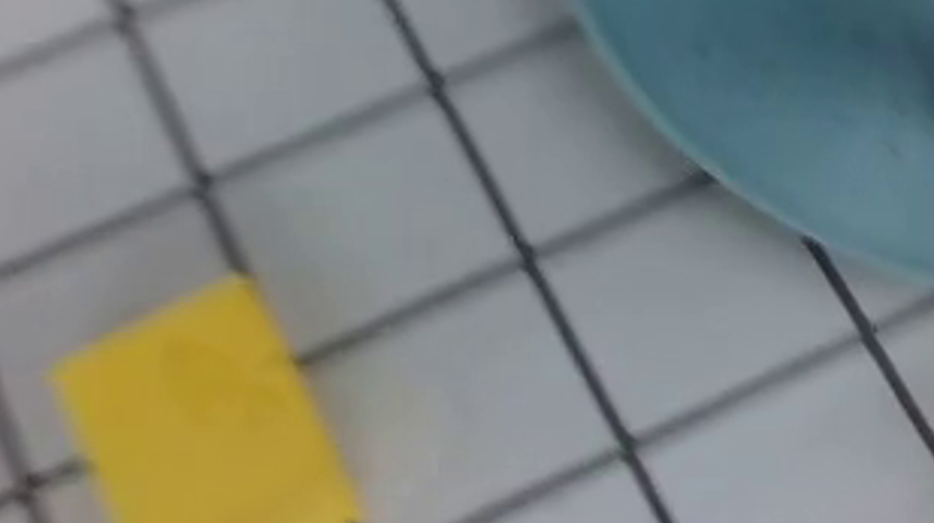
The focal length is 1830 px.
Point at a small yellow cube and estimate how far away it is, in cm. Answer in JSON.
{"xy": [207, 439], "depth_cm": 28.8}
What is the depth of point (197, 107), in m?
0.360
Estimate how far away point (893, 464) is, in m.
0.323
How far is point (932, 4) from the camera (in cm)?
36.4
